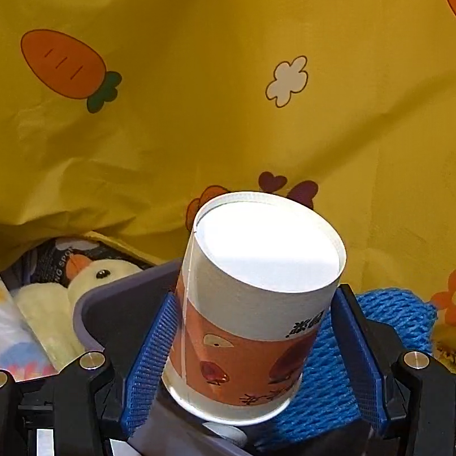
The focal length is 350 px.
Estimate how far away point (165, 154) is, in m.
0.53
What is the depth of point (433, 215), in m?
0.38
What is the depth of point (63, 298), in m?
0.37
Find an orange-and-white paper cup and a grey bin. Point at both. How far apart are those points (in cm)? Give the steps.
Orange-and-white paper cup: at (253, 330), depth ≈ 10.1 cm
Grey bin: at (123, 302), depth ≈ 24.6 cm
Difference in the image plane ≈ 10.7 cm
Depth difference = 24.6 - 10.1 = 14.5 cm
Straight-line distance = sqrt(difference in the image plane^2 + depth difference^2) = sqrt(10.7^2 + 14.5^2) = 18.0 cm
